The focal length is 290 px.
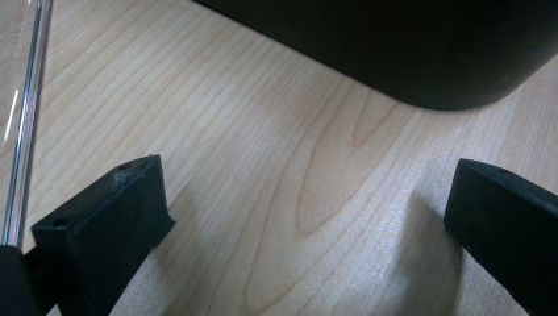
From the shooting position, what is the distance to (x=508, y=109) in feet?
0.374

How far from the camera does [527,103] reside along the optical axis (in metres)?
0.115

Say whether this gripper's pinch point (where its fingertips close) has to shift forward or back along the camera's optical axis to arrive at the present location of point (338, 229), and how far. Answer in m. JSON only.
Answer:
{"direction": "back", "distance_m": 0.019}

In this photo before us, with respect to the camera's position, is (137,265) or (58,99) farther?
(58,99)

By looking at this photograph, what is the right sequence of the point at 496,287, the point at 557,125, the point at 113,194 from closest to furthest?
the point at 113,194, the point at 496,287, the point at 557,125

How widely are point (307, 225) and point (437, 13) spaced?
0.242 feet

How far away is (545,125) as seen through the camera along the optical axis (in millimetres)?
111

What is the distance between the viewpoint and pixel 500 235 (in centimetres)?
6.7

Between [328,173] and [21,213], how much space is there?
0.348 feet

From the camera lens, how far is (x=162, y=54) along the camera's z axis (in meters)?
0.125

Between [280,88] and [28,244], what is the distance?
10.1 centimetres

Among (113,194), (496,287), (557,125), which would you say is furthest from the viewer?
(557,125)

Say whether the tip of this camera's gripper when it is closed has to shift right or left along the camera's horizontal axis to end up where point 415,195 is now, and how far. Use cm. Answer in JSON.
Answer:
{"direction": "right", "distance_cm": 3.7}

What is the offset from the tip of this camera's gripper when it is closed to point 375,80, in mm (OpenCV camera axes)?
(28, -37, 0)

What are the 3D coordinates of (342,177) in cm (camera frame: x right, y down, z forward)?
(2.3, 0.7, 10.2)

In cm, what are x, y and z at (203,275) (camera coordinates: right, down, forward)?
(-2.3, 3.7, 8.8)

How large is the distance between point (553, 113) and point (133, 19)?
0.612 feet

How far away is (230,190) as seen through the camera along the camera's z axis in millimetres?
100

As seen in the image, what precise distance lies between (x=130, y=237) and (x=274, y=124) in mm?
63

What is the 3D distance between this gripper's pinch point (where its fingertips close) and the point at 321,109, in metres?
0.027

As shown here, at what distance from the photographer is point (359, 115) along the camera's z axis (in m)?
0.113

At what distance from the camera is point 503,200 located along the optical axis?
6.6 centimetres

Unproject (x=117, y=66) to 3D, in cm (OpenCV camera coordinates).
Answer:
(-6.9, -4.0, 12.3)

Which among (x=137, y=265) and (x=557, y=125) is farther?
(x=557, y=125)

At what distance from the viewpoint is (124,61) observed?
0.407 ft

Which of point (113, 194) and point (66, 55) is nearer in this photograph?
point (113, 194)

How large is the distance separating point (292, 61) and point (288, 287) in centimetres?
9.0
